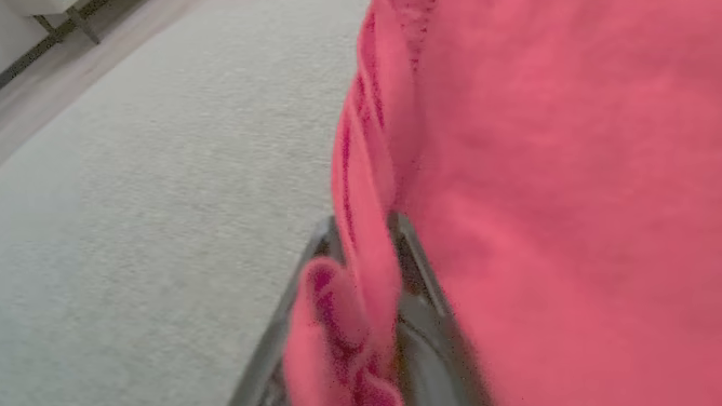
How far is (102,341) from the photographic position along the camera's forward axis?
0.210 meters

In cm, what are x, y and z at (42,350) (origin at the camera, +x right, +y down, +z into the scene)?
(-13.5, 6.2, 22.4)

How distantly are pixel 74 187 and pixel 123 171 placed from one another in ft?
0.133

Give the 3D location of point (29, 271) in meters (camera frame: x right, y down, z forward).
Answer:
(-0.169, 0.035, 0.269)

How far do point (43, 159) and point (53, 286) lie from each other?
16.2 centimetres

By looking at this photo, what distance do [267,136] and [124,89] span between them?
20.6 cm

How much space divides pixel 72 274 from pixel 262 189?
4.07 inches

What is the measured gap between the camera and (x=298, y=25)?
35.1cm

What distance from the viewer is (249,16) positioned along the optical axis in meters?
0.413

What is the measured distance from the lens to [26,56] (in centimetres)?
195.9

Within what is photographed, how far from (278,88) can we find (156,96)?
0.381 ft

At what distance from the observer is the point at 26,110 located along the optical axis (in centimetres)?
164.5

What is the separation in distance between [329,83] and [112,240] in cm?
13.0

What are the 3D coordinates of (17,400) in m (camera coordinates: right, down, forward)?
(-0.137, 0.079, 0.211)

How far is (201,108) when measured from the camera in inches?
12.28

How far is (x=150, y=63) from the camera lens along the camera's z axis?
1.382 ft

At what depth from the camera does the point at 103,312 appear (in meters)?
0.221

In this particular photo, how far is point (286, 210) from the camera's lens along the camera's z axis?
0.213m
